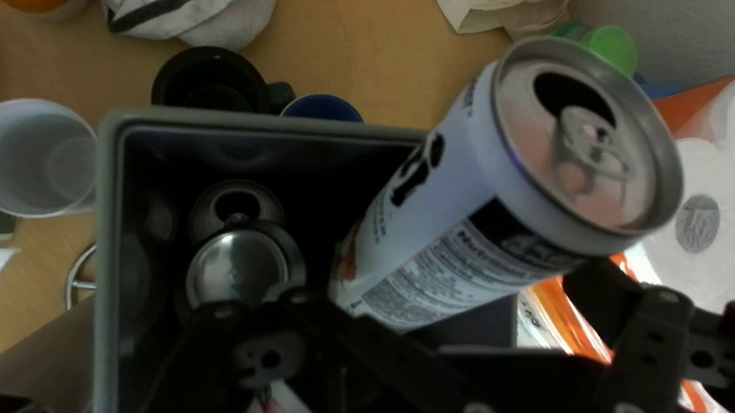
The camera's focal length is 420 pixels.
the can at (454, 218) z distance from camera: 104 millimeters
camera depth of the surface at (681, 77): 488 millimeters
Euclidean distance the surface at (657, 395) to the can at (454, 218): 52 millimeters
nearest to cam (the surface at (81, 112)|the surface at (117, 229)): the surface at (117, 229)
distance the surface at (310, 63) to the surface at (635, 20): 397 millimeters
